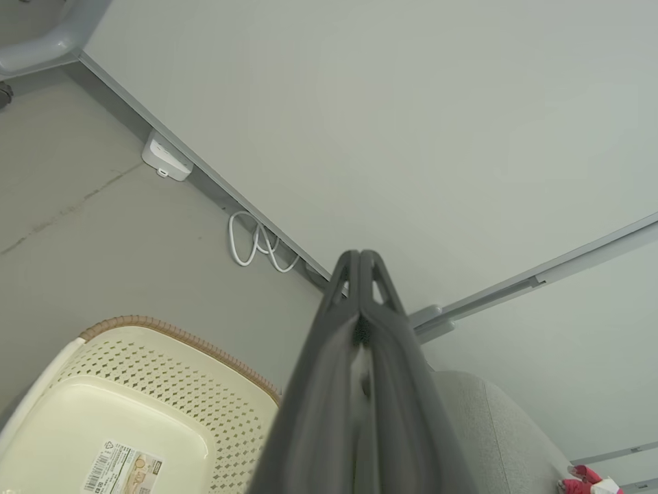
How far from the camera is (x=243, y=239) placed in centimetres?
80.6

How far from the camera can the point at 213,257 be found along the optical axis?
2.350 feet

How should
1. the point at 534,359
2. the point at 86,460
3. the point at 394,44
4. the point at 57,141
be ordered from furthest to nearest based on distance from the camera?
the point at 534,359
the point at 57,141
the point at 394,44
the point at 86,460

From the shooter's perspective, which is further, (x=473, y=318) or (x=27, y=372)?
(x=473, y=318)

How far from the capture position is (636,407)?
1018 millimetres

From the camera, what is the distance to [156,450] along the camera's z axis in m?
0.475

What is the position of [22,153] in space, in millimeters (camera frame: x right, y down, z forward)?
(-462, -142, 536)

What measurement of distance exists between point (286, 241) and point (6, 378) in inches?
20.22

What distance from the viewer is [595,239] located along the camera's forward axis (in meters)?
0.683

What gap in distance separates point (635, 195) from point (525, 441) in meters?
0.536

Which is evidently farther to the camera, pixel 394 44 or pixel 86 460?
pixel 394 44

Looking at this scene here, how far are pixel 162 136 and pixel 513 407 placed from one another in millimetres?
869

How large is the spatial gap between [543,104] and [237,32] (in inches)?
21.04

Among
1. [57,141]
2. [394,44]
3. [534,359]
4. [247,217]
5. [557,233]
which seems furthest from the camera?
[534,359]

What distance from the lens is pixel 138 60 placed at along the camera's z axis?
1.980 ft

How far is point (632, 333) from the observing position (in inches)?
32.44

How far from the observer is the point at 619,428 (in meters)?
1.108

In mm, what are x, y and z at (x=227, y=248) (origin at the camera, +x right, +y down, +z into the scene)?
(-218, 2, 757)

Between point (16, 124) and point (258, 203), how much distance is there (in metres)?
0.405

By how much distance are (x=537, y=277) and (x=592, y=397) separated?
24.54 inches

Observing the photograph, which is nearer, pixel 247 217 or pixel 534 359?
pixel 247 217

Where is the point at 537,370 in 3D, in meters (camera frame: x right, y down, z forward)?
(0.657, 0.392, 0.987)

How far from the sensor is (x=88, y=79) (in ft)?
2.249
